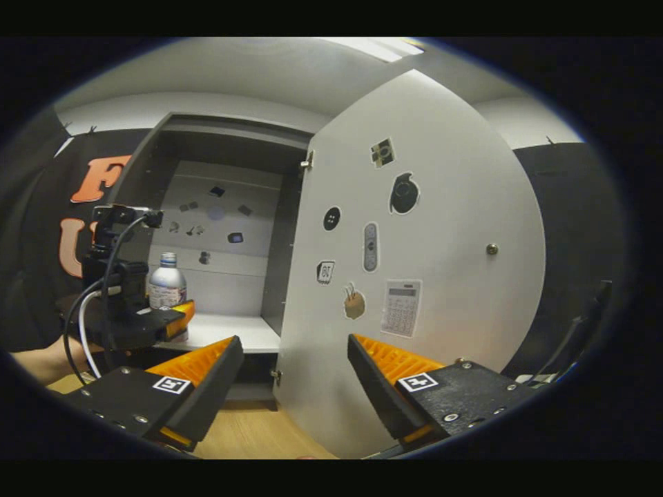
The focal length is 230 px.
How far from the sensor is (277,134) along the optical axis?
0.485 metres

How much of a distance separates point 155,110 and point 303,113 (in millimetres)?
1382

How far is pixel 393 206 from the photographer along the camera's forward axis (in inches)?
8.43

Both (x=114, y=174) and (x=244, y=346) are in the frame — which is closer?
(x=244, y=346)

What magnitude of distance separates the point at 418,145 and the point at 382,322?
0.198m

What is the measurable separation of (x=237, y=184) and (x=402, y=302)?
71.7cm

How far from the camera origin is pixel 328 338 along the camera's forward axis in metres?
0.271

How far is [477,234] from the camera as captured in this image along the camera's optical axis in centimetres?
13.2

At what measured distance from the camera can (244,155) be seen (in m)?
0.577

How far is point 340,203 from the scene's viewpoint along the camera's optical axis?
0.309m

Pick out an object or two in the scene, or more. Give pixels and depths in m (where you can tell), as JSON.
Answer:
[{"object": "wooden tabletop", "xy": [257, 431]}, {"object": "white cabinet door", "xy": [437, 262], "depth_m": 0.159}, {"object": "small knob", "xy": [492, 248]}]

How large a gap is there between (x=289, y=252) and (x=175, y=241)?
40.7cm

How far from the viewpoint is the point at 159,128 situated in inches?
12.92

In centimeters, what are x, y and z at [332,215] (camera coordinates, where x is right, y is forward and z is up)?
(0.2, 32.2, 5.5)

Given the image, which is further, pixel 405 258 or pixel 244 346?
pixel 244 346

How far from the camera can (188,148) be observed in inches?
19.08

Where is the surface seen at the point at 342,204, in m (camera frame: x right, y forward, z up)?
(0.016, 0.302, 0.069)

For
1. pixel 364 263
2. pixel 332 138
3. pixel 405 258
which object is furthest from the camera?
pixel 332 138
